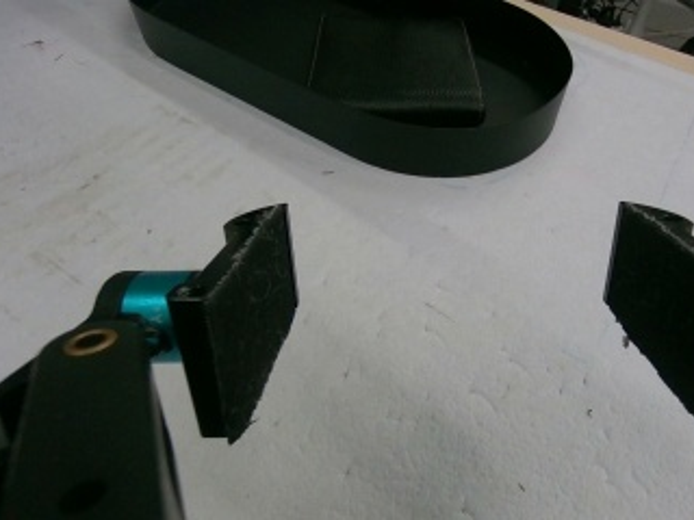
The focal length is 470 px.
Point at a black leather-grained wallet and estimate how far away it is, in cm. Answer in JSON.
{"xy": [393, 63], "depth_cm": 27.3}
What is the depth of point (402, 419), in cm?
15.9
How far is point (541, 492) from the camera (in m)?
0.15
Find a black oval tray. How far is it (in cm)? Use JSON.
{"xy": [252, 44], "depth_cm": 30.9}
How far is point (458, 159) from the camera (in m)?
0.23
